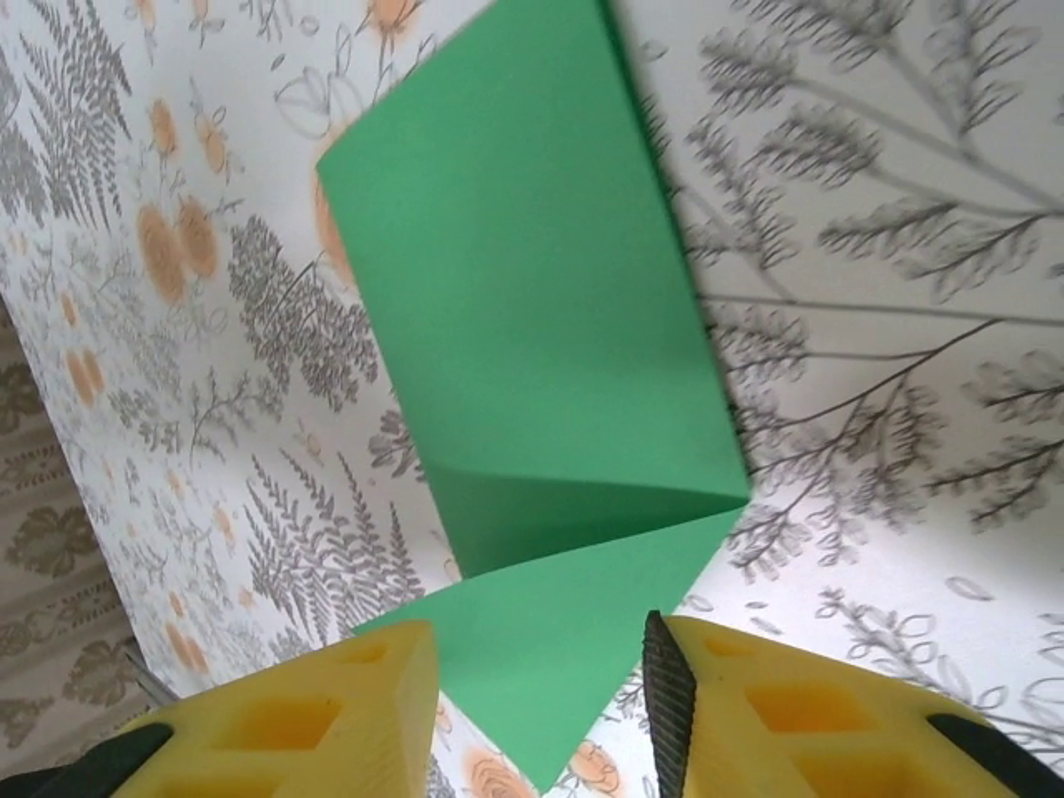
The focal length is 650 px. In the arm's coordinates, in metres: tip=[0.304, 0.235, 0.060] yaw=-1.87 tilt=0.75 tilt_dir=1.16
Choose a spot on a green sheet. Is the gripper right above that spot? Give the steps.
Green sheet: at (496, 200)
Going straight down, the gripper lands at: (705, 516)
Offset right in the image ≈ -0.051 m
Offset up in the image ≈ 0.057 m
Image right, in the arm's axes = (cos(yaw), sin(yaw)) = (cos(-1.87), sin(-1.87)) = (-0.295, -0.956)
Image up, in the arm's axes = (-sin(yaw), cos(yaw)) = (0.956, -0.295)
Move = offset right × image right + offset up × image up = -0.051 × (-0.295, -0.956) + 0.057 × (0.956, -0.295) = (0.070, 0.032) m
Target = tip + move = (0.304, 0.235) + (0.070, 0.032) = (0.374, 0.267) m
Length of the move = √(0.070² + 0.032²) = 0.077 m
Lined up (within 0.02 m)? 0.077 ≥ 0.02, so no
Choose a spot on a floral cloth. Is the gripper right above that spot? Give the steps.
Floral cloth: at (858, 150)
Going straight down, the gripper lands at: (705, 516)
Offset right in the image ≈ 0.019 m
Offset up in the image ≈ 0.067 m
Image right, in the arm's axes = (cos(yaw), sin(yaw)) = (cos(-1.87), sin(-1.87)) = (-0.295, -0.956)
Image up, in the arm's axes = (-sin(yaw), cos(yaw)) = (0.956, -0.295)
Move = offset right × image right + offset up × image up = 0.019 × (-0.295, -0.956) + 0.067 × (0.956, -0.295) = (0.058, -0.038) m
Target = tip + move = (0.304, 0.235) + (0.058, -0.038) = (0.362, 0.197) m
Length of the move = √(0.058² + (-0.038)²) = 0.069 m
Lined up (within 0.02 m)? 0.069 ≥ 0.02, so no
